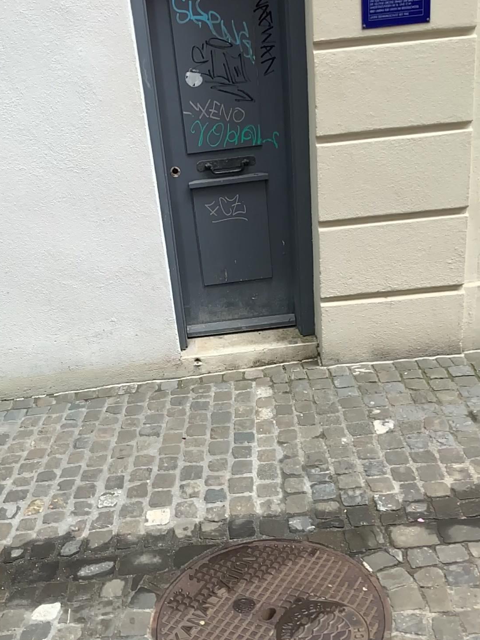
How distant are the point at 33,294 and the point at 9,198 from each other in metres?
0.47

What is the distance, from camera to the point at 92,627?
82.4 inches

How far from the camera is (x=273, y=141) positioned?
339cm

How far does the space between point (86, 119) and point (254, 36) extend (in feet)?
2.79

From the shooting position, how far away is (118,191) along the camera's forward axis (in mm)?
3204

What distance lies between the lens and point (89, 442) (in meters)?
3.10

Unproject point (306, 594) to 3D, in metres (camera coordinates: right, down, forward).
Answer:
(0.21, 0.86, 2.14)

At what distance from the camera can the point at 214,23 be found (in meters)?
3.18

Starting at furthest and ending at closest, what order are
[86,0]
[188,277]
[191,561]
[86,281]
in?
[188,277] → [86,281] → [86,0] → [191,561]

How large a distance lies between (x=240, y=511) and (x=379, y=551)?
54 cm

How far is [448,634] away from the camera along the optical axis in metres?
1.92

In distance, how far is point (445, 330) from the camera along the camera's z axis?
11.3ft

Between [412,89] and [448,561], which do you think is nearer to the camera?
[448,561]

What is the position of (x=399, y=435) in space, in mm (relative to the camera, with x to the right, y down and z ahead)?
(664, 484, 2897)

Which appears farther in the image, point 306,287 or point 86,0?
point 306,287

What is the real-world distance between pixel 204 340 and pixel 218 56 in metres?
1.39

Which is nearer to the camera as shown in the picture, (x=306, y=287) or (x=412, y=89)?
(x=412, y=89)

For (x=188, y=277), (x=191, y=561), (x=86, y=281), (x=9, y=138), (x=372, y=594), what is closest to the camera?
(x=372, y=594)

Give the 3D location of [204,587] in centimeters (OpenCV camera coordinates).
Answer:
(-11, 87, 222)

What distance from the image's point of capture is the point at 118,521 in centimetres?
259

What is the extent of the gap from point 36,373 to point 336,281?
159 cm

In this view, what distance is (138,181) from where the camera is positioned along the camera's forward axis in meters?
3.19

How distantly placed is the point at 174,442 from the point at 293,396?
0.61 meters
